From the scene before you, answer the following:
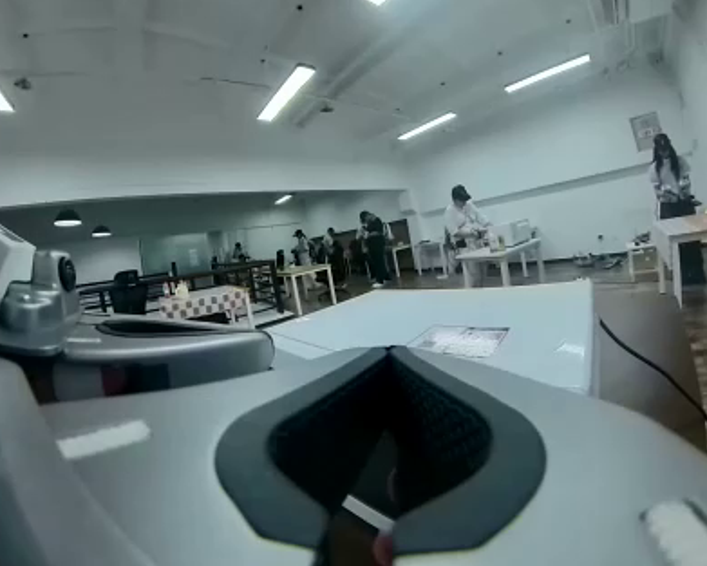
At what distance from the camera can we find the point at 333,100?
3349mm

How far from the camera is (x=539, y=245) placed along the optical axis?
8.412 feet

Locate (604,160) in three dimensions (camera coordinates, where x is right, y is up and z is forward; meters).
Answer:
(3.950, 1.741, 2.910)

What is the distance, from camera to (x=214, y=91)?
10.349 ft

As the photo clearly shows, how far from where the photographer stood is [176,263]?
17.744ft

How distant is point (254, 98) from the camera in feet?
11.491

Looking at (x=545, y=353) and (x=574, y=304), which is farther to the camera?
(x=574, y=304)

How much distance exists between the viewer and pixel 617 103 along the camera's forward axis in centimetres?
241.1

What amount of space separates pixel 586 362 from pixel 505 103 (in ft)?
17.746

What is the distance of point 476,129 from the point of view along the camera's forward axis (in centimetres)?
437.1

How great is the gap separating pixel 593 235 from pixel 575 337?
500.6 centimetres

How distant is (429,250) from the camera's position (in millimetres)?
5993

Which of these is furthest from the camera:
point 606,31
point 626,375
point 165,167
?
point 165,167

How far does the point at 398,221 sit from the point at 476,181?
205.6 centimetres

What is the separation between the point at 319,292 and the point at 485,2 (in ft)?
18.865

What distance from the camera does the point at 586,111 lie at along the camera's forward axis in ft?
9.228

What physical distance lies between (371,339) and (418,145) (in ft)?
20.311

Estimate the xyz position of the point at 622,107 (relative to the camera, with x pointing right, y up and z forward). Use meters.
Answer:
(4.115, 2.464, 2.372)

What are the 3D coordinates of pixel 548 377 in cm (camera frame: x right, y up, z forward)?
(13.1, -7.2, 16.3)

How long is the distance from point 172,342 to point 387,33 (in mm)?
3574

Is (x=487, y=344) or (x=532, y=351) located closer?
(x=532, y=351)

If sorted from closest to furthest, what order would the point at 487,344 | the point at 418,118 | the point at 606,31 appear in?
the point at 487,344
the point at 606,31
the point at 418,118

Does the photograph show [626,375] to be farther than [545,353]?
Yes
